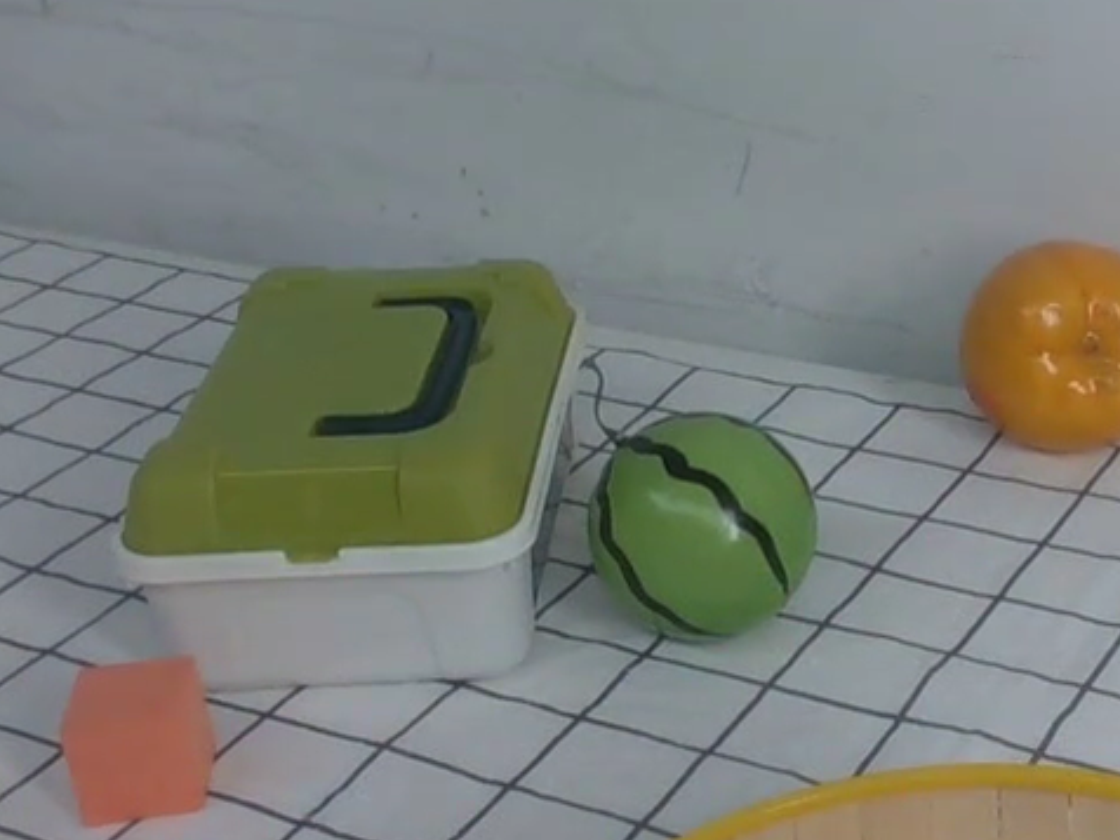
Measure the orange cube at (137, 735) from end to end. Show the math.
True size ≈ 5.0 cm
Opposite edges: (127, 664), (149, 817)
Size in the image = √((149 - 127)² + (817 - 664)²) = 155 px
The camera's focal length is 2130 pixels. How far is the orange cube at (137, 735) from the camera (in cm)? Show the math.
Depth = focal length × true size / size in the image = 2130 × 5.0 / 155 = 68.7 cm
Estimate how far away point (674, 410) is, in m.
0.900
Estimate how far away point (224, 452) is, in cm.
69.6
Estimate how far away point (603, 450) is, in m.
0.843
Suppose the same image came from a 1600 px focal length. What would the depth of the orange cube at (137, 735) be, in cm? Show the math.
Depth = focal length × true size / size in the image = 1600 × 5.0 / 155 = 51.6 cm
